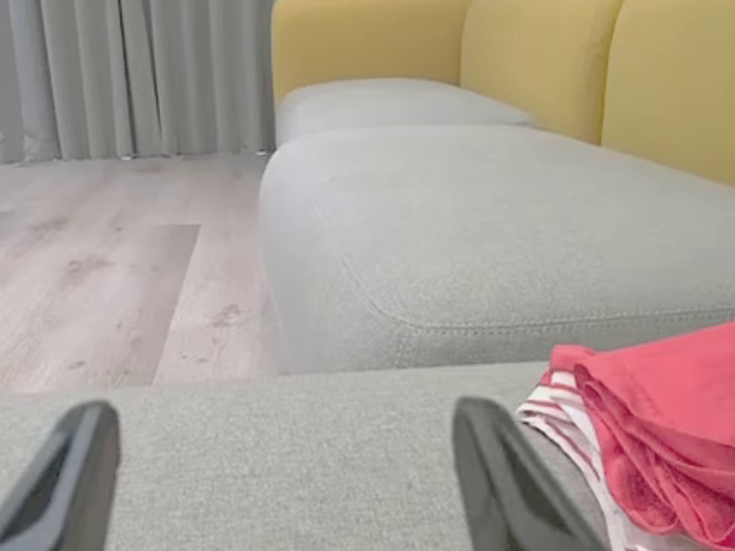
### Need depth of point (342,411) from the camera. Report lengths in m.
0.415 metres

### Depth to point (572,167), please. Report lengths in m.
1.104 metres

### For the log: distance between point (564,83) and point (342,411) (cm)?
158.8 centimetres

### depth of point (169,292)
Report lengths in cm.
179.0 centimetres

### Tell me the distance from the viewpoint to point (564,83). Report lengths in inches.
73.7 inches

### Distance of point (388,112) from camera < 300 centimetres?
yep

